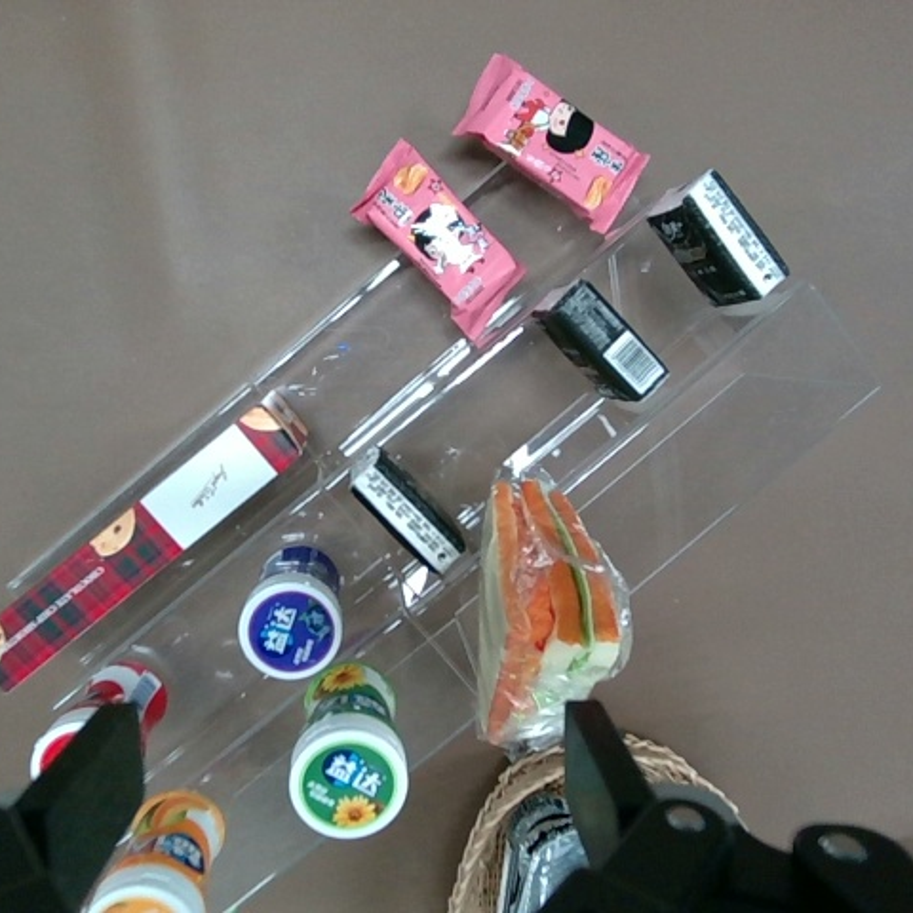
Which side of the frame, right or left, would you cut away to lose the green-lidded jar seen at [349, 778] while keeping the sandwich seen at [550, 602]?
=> Left.
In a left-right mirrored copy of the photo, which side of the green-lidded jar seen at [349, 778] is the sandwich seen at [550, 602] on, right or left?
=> Left.
